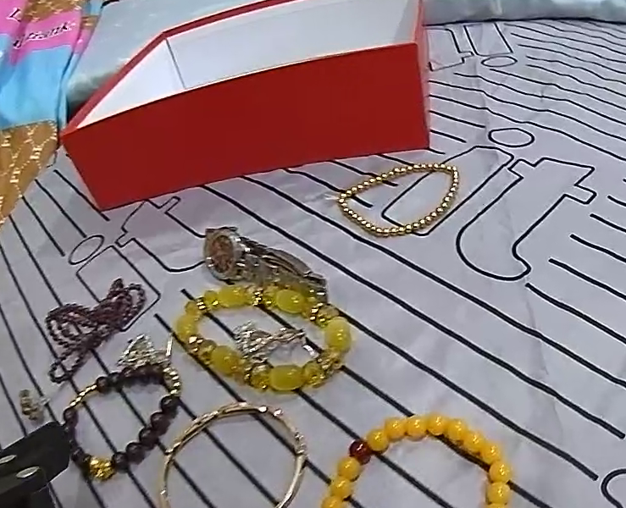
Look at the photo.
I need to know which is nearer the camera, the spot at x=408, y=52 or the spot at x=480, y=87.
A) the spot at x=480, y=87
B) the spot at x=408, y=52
B)

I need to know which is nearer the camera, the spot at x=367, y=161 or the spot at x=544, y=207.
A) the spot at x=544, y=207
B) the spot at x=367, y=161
A)

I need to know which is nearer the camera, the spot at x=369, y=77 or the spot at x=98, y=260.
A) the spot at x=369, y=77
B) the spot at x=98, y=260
A)

